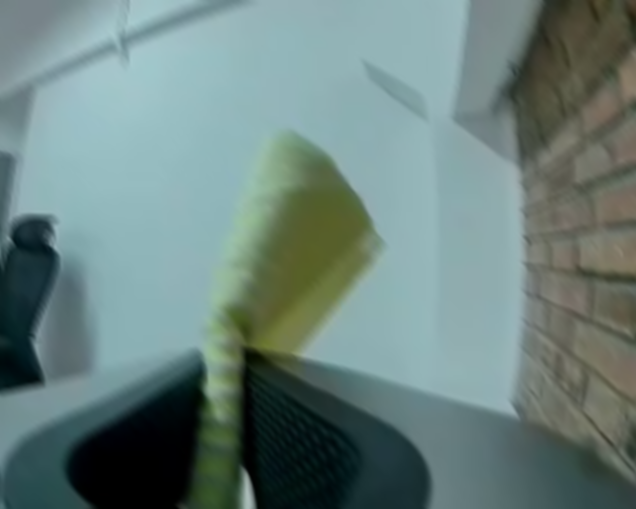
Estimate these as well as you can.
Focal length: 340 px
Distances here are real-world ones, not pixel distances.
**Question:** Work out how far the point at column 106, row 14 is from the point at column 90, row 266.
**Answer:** 150.3 cm

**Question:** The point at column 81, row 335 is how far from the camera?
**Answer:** 139.3 cm

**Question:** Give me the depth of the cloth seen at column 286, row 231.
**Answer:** 11.8 cm

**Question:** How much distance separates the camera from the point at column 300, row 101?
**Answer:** 109.5 cm

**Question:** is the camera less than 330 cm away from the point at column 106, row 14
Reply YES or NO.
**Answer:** YES

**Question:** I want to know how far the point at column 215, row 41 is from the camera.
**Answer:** 120.8 cm

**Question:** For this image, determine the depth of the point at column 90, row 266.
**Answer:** 139.5 cm

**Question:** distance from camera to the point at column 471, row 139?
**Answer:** 81.5 cm

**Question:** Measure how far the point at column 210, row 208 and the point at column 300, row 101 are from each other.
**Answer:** 51.1 cm

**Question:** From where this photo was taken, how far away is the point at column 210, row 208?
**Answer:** 119.0 cm

